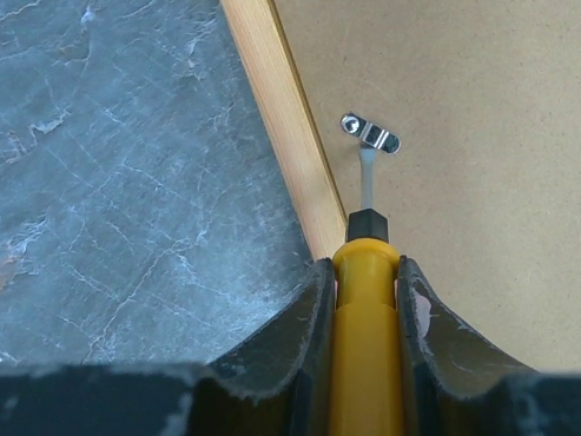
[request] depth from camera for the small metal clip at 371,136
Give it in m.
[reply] 0.191
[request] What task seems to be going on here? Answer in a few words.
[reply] Using a screwdriver on a metal fitting
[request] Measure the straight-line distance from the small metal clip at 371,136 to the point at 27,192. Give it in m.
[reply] 0.134
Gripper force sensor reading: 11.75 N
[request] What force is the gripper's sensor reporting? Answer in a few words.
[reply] 11.75 N
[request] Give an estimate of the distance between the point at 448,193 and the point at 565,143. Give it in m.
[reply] 0.051
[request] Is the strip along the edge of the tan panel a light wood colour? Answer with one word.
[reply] Yes
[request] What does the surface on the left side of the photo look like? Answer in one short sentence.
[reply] It is blue-grey with a mottled look and thin pale, crack-like lines.
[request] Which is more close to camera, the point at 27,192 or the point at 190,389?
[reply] point at 190,389
